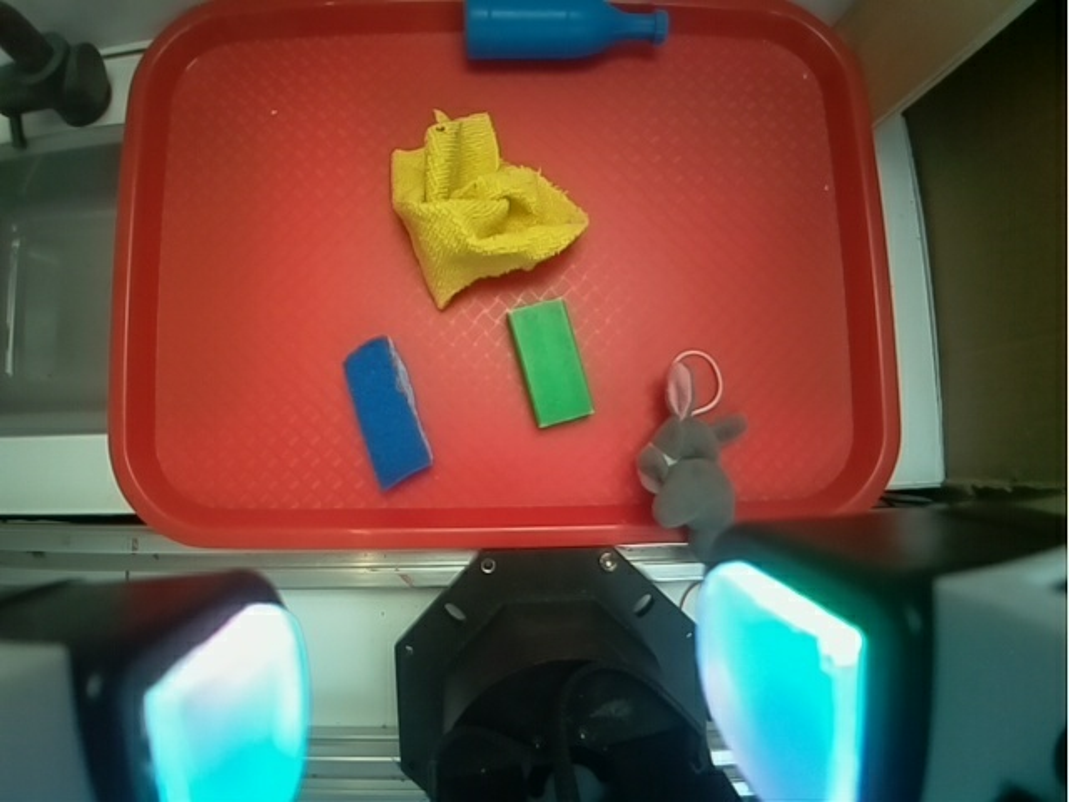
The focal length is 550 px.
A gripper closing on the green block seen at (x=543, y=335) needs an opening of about 3 cm.
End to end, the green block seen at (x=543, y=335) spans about 6 cm.
